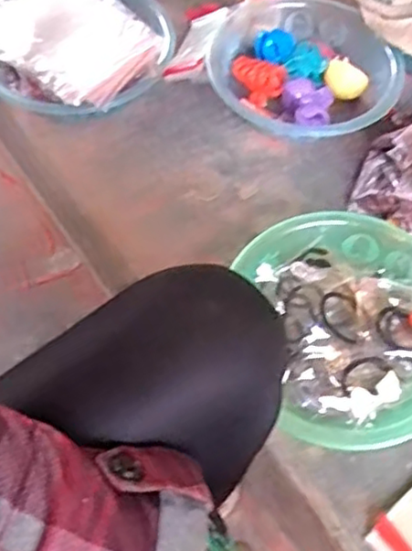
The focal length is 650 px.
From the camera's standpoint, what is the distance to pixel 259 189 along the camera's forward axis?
77.5 centimetres

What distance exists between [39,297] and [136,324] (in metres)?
0.554

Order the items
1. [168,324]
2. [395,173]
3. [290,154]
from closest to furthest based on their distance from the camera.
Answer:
[168,324]
[395,173]
[290,154]

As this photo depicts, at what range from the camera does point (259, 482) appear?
75.1cm

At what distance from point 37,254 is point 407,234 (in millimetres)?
529

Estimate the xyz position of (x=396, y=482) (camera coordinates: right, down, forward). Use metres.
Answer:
(0.178, 0.193, 0.612)

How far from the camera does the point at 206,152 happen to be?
0.810 m

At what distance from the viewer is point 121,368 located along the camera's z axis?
0.423 meters

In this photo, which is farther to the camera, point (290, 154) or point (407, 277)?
point (290, 154)

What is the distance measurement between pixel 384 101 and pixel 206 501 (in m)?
0.557

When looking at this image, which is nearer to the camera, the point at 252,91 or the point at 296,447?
the point at 296,447

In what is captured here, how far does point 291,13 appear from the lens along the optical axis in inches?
33.21

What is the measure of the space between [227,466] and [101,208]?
0.410 metres

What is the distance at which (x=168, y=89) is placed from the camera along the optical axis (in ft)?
2.764

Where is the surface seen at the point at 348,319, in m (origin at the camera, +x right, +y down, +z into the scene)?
(0.140, 0.043, 0.639)

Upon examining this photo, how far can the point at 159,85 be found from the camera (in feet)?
2.768

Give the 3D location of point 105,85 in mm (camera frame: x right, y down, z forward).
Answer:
(-115, -218, 747)

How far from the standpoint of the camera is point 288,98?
785 millimetres

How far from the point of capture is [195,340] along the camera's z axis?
423 millimetres

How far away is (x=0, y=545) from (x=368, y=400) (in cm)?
35.9

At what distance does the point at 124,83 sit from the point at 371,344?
1.337 ft

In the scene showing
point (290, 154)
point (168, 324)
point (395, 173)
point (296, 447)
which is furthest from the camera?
point (290, 154)
